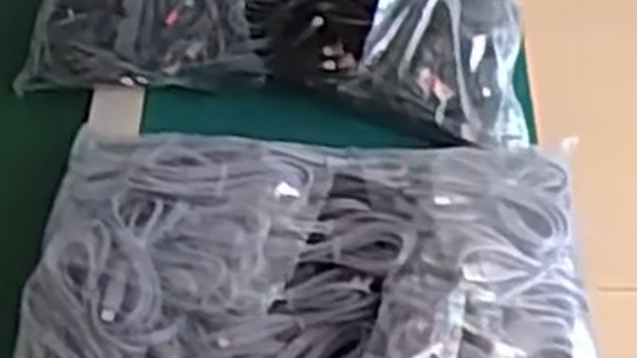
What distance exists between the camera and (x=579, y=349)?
27.45 inches

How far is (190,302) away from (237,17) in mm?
241

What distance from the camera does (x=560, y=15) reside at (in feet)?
6.70

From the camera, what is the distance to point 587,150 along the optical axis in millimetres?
1902

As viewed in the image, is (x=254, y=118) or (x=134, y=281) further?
(x=254, y=118)

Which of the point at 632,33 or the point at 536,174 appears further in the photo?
the point at 632,33

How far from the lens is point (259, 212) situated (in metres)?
0.73

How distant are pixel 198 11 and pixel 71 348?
272 millimetres

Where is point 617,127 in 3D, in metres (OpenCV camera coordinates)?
(0.501, -0.086, 1.915)

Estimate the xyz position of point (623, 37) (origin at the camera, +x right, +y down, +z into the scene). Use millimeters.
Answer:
(542, -252, 2024)

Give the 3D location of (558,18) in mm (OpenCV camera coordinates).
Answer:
(428, -285, 2034)

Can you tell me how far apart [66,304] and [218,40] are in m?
0.24

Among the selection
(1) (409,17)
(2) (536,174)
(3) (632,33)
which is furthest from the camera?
(3) (632,33)

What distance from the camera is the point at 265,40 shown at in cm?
86.6

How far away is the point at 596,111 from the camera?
6.328ft

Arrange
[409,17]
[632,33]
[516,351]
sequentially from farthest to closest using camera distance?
1. [632,33]
2. [409,17]
3. [516,351]

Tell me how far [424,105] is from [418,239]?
0.14m

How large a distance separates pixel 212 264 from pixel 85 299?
3.08 inches

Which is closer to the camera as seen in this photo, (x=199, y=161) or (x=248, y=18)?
(x=199, y=161)

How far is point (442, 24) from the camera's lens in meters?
0.84

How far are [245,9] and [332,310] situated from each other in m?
0.27

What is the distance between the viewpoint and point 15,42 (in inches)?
41.84

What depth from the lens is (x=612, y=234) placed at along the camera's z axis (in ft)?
6.15
